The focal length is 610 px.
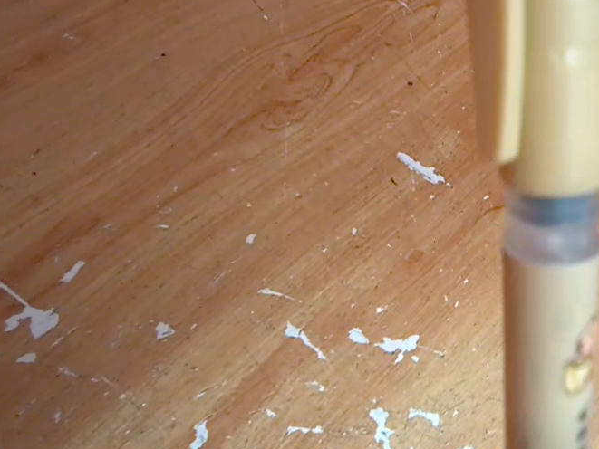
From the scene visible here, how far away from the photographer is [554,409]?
2.47 inches

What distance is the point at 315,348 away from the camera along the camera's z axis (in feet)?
0.989

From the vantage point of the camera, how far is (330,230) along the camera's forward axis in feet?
1.053

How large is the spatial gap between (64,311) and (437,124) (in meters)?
0.189

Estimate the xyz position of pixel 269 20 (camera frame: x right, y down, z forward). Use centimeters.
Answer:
(-1.3, -10.6, 36.1)

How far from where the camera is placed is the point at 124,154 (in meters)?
0.331

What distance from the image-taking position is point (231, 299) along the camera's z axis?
30.9 cm

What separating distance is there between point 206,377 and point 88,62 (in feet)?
0.505

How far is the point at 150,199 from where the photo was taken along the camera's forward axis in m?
0.323

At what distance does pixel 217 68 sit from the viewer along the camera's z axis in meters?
0.349

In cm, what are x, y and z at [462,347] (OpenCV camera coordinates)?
(8.0, 5.8, 30.2)

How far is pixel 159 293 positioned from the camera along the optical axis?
30.9 centimetres

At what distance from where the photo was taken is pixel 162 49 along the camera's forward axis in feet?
1.153

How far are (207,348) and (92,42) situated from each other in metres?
0.154

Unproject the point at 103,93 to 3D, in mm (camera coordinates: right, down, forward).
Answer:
(-84, -59, 341)

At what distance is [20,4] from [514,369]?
34.4cm
